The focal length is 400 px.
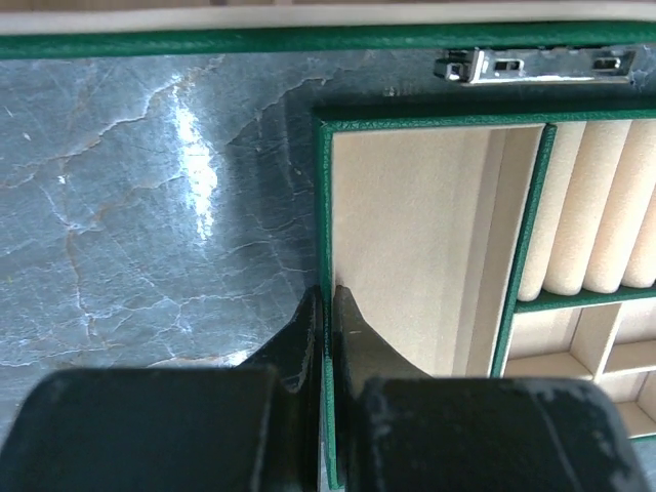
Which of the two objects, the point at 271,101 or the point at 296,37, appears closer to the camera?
the point at 296,37

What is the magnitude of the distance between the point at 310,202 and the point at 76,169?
0.240 feet

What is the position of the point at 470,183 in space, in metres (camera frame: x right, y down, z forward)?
(0.047, -0.022, 0.137)

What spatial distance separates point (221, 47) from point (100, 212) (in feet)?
0.293

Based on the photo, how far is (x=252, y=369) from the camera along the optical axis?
0.112 feet

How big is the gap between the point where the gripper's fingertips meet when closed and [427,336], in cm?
4.7

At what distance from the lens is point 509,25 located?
0.219 ft

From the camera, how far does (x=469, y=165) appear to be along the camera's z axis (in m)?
0.134

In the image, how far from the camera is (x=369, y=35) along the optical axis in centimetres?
6.4

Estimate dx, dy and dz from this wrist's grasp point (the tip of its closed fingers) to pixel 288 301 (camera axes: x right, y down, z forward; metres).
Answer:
(-0.016, 0.002, 0.006)

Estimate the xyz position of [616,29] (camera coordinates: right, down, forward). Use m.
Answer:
(0.049, -0.038, 0.068)

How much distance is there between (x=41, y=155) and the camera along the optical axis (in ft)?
0.391

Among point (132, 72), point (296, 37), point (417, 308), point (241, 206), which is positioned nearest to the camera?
point (296, 37)

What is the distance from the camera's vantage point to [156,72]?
0.114 metres

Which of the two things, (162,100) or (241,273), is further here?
(241,273)

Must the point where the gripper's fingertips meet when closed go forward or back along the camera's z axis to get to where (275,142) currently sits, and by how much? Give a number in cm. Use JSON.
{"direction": "back", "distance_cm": 2.2}

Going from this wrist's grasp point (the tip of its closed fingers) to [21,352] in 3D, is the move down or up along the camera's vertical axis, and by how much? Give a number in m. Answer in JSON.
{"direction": "down", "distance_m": 0.020}

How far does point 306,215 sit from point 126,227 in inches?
2.36

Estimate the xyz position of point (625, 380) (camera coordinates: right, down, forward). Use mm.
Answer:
(139, 64, 190)

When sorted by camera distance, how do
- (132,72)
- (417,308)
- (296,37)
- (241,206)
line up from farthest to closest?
1. (417,308)
2. (241,206)
3. (132,72)
4. (296,37)

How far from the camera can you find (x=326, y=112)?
0.394 feet

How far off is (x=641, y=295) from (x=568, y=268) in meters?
0.035

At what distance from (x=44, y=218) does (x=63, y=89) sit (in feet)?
0.137

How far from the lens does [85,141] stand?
11.9cm

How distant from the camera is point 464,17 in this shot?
2.46 inches

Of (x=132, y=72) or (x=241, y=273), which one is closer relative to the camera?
(x=132, y=72)

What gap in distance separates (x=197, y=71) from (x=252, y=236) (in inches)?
2.15
